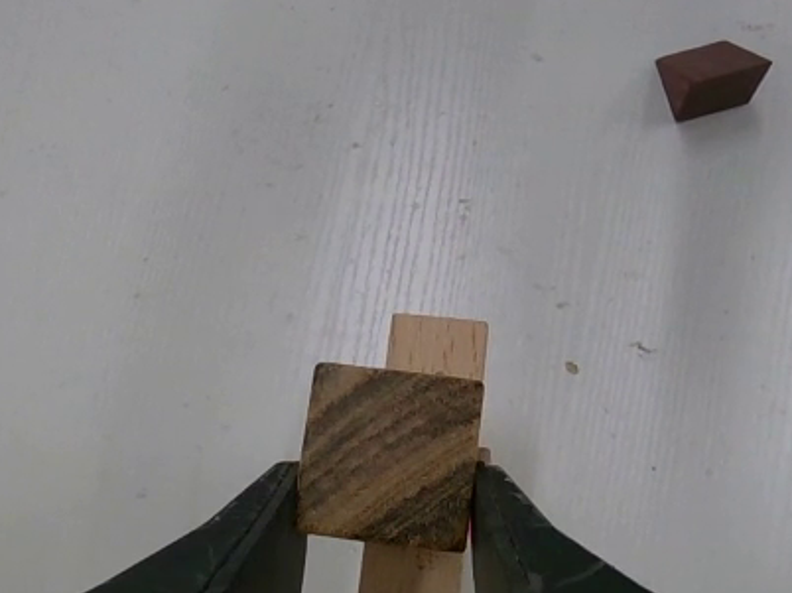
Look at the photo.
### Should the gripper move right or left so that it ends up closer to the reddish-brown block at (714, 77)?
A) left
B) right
B

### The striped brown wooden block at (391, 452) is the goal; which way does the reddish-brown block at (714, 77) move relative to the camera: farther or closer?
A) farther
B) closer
B

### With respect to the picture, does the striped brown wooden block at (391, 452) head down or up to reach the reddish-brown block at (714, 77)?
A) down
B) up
B

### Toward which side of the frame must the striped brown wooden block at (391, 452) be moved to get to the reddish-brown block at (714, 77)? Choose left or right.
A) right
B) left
A

